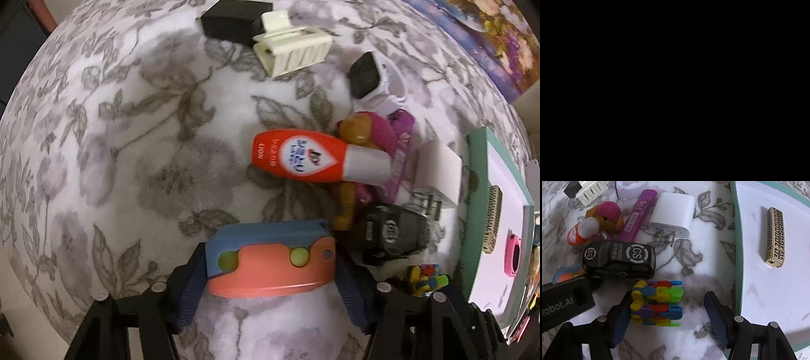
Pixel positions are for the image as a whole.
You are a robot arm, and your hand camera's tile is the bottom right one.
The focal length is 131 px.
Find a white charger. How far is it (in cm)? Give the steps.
Pixel: (672, 216)
Edges: (651, 215), (690, 222)
Size in pixels = sqrt((690 - 651)**2 + (222 - 215)**2) = 40 px
True size ~ 3.9 cm
Depth = focal length * true size / size in pixels = 131 * 3.9 / 40 = 12.8 cm
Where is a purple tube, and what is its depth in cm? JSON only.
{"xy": [638, 214], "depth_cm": 14.3}
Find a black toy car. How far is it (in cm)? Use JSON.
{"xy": [618, 258], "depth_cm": 10.0}
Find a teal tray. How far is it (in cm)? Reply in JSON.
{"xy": [737, 244], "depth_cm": 11.6}
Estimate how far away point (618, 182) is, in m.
0.14
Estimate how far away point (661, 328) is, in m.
0.11
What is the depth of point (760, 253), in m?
0.12
